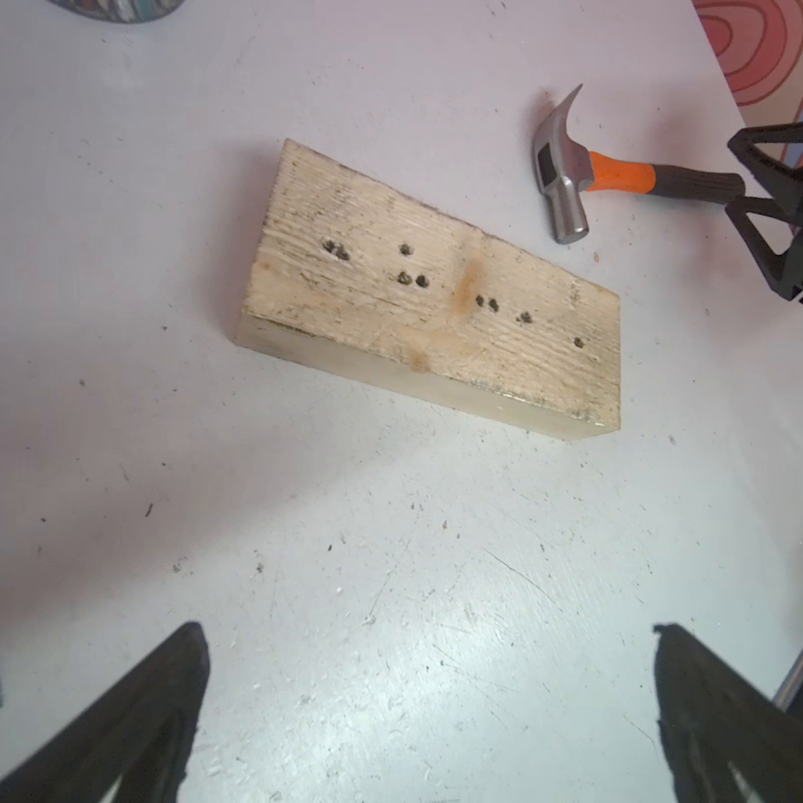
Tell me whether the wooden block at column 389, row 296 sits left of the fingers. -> yes
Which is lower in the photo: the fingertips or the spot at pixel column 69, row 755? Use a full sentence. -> The spot at pixel column 69, row 755 is lower in the photo.
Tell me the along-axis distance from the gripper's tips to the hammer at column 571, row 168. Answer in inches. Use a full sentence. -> Depth-wise, along the approach, the hammer at column 571, row 168 lies in front of the fingers by 10.9 in.
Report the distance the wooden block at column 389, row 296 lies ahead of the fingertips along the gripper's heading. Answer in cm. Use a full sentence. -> For the fingertips to be even with the wooden block at column 389, row 296, the arm must advance 13.4 cm.
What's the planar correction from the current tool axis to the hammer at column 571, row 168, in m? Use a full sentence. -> The in-plane displacement from the gripper axis to the hammer at column 571, row 168 amounts to 0.101 m to the right and 0.078 m up.
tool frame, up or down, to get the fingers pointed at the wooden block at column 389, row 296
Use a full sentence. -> In the gripper's own frame, the vertical direction toward the wooden block at column 389, row 296 is up.
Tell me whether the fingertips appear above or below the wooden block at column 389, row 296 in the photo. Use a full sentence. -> In the photo, the fingertips are below the wooden block at column 389, row 296.
